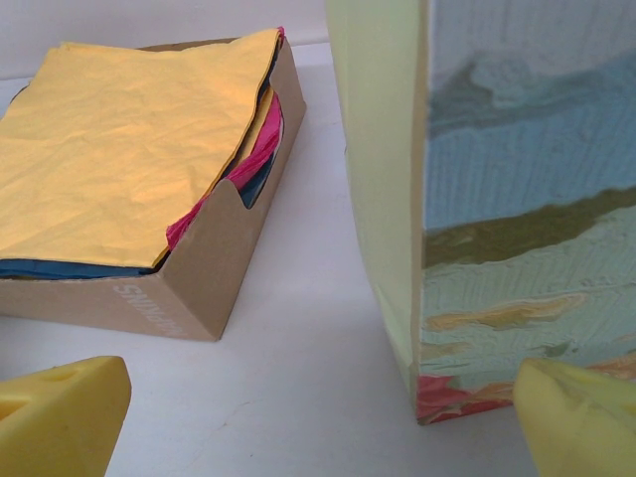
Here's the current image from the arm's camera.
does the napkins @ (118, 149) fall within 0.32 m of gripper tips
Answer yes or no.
Yes.
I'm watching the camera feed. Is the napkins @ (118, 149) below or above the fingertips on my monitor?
Above.
